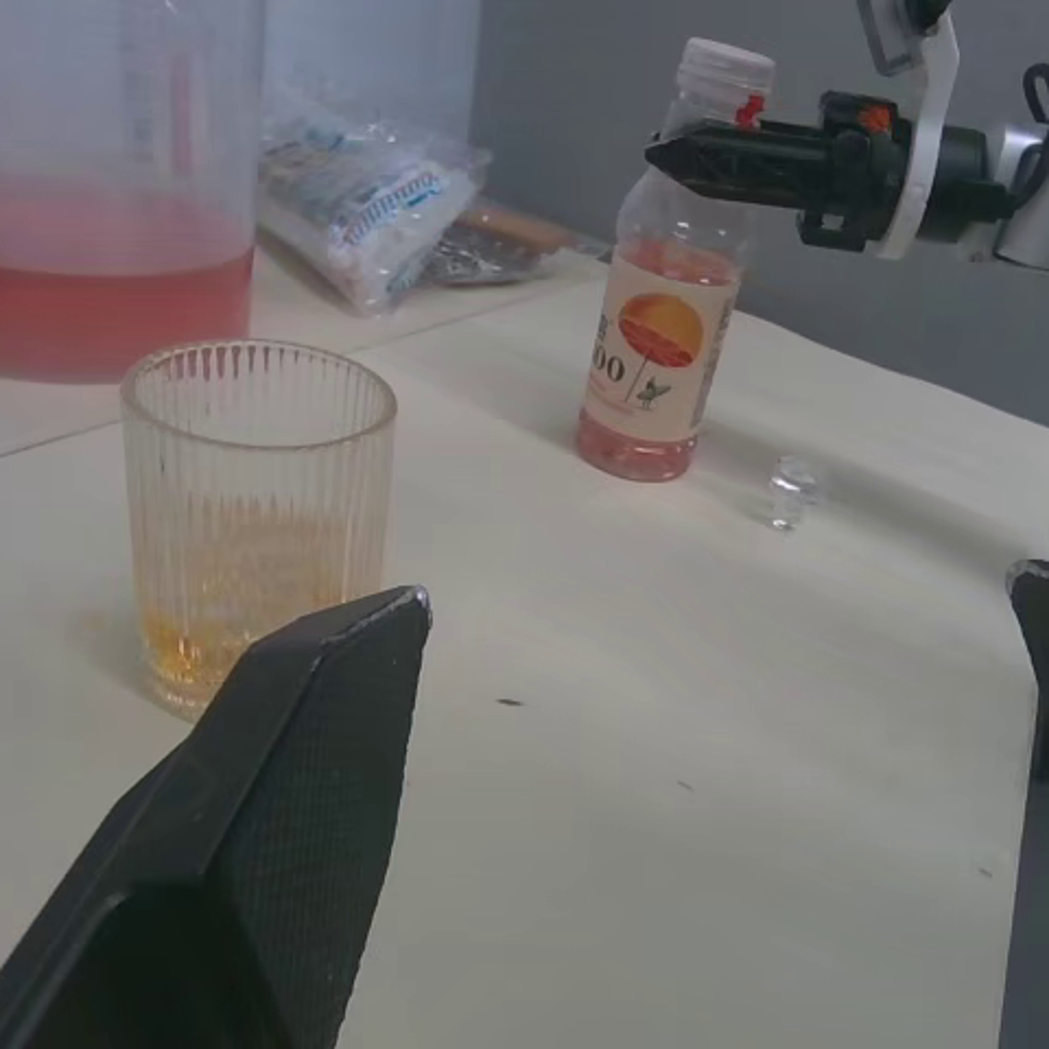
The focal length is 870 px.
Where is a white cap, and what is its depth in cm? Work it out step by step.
Pixel: (717, 71)
Edges: (683, 61), (772, 84)
Size in the image = sqrt((772 - 683)^2 + (84 - 61)^2) = 92 px
True size: about 4.0 cm
Depth = focal length * true size / size in the image = 870 * 4.0 / 92 = 37.8 cm
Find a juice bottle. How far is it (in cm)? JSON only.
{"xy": [682, 245], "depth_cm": 38.8}
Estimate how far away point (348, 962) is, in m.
0.073
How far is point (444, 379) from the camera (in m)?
0.486
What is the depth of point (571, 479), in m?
0.422
